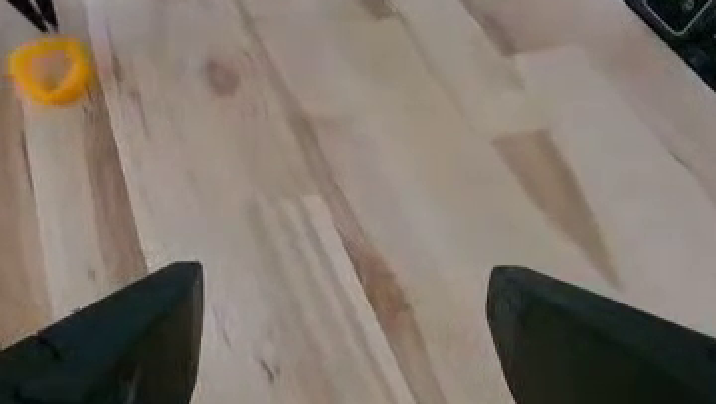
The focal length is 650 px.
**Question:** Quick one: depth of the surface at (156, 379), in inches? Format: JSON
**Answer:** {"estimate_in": 3.4}

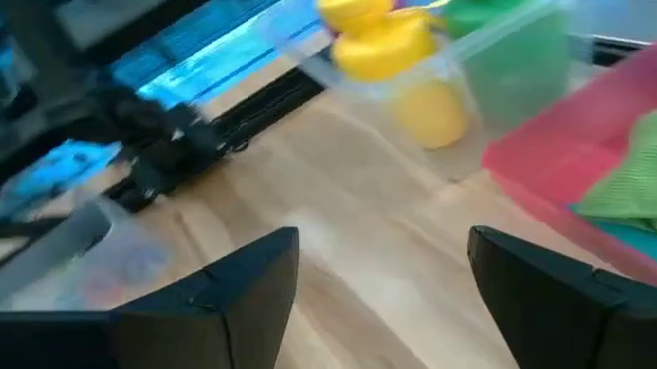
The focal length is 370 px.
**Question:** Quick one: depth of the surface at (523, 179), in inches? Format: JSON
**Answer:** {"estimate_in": 10.6}

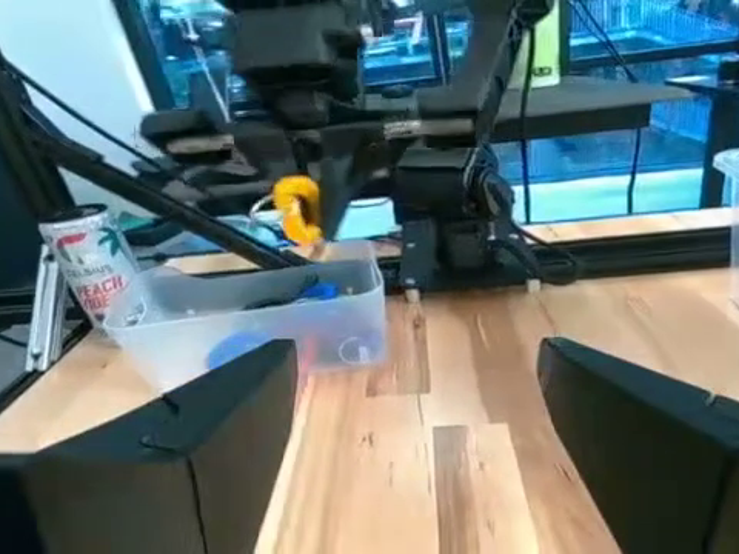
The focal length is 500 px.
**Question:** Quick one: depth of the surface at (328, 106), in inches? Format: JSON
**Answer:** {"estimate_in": 12.4}

